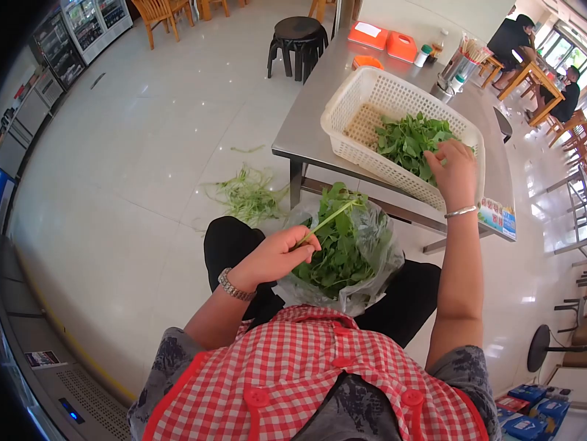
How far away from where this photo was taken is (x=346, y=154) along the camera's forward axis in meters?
0.472

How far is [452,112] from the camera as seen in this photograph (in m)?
0.441

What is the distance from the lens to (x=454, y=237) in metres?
0.297

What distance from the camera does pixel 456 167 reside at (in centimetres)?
28.9

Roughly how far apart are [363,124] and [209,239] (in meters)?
0.487

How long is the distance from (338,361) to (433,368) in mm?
142

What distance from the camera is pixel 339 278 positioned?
0.604m

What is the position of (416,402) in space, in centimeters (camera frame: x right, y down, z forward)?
(12.0, 18.7, 14.8)

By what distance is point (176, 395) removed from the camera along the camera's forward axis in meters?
0.141

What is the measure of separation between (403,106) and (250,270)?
22.10 inches

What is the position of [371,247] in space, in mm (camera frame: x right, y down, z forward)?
(218, 76, 604)

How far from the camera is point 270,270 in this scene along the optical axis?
331mm

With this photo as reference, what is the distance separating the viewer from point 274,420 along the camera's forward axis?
13.4cm

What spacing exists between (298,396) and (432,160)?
0.407m

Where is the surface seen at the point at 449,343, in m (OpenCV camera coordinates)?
(0.222, 0.180, 0.234)

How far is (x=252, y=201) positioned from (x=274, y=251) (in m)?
0.744

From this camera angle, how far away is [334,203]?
15.86 inches

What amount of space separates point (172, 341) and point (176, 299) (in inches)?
30.93
